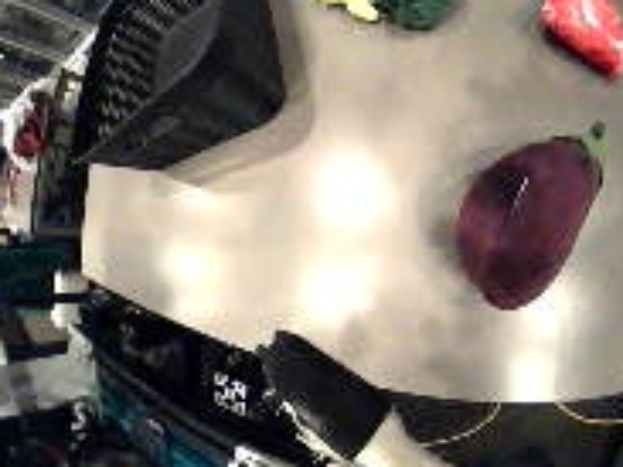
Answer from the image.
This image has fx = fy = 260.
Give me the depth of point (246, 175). Point (246, 175) appears at a camera distance of 0.299 meters.
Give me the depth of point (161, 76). Point (161, 76) appears at a camera distance of 0.381 meters.
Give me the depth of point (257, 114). Point (257, 114) appears at a camera distance of 0.262 meters.
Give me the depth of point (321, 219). Point (321, 219) appears at a camera distance of 0.263 meters.
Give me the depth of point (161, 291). Point (161, 291) appears at a camera distance of 0.351 meters.
